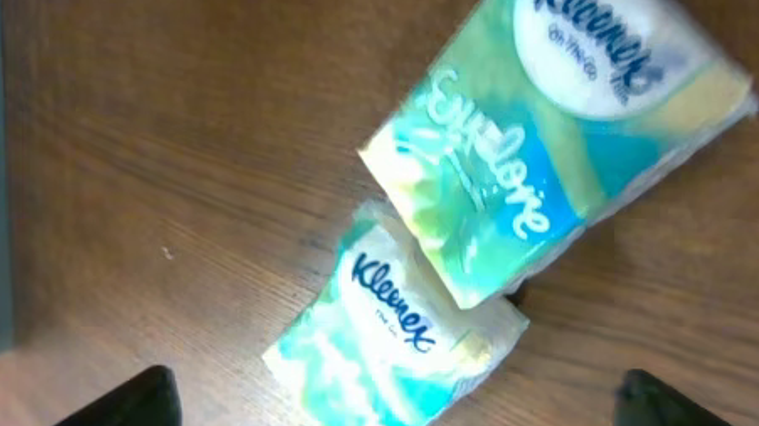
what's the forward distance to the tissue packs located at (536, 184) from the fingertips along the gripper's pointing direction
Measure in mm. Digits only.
32
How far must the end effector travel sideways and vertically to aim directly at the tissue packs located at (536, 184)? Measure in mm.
29 to the right; 27 up
